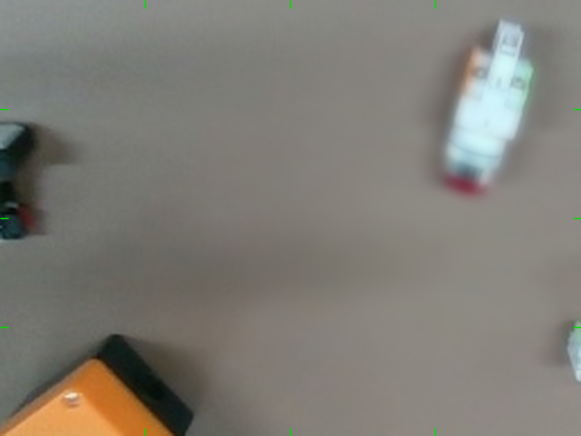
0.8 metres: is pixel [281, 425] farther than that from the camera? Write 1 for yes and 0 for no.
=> 0
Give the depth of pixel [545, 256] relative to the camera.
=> 0.46 metres.
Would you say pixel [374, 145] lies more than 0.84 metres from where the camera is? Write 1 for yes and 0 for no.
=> 0
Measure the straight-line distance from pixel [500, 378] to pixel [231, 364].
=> 0.16 metres.
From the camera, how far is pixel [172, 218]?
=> 0.49 metres.
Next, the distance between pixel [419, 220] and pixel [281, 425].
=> 0.16 metres.
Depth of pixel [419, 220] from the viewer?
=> 0.47 metres.
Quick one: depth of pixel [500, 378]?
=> 0.49 metres.
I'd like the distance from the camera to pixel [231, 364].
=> 0.52 metres.
